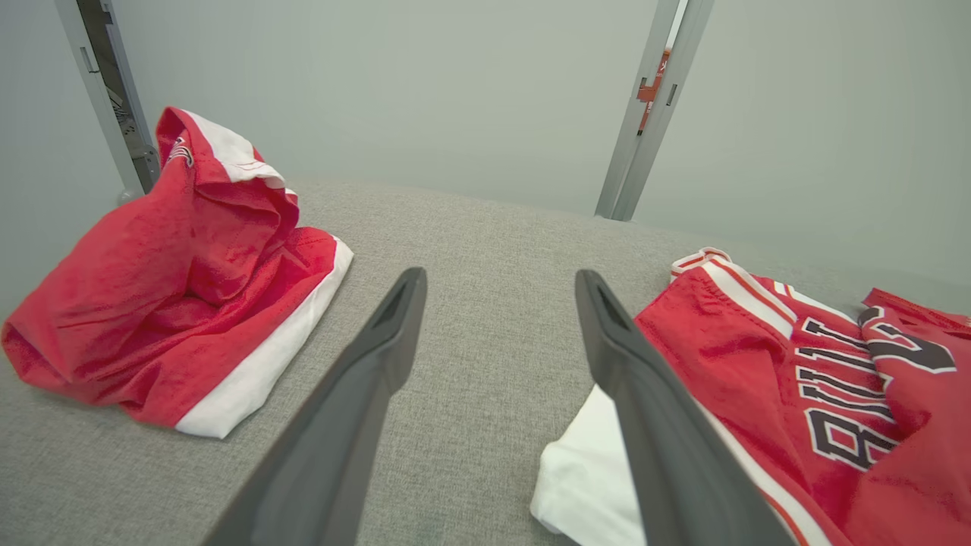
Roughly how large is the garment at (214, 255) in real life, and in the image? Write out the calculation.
True size ~ 15.1 cm
Edges: (102, 404), (277, 172)
Apparent size = sqrt((277 - 102)**2 + (404 - 172)**2) = 291 px
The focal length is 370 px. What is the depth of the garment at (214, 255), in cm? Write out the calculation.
Distance from the camera = focal length * true size / apparent size = 370 * 15.1 / 291 = 19.2 cm
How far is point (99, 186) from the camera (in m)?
0.545
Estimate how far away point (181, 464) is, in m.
0.169
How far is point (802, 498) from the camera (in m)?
0.167
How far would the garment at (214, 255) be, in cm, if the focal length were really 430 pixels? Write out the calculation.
Distance from the camera = focal length * true size / apparent size = 430 * 15.1 / 291 = 22.3 cm
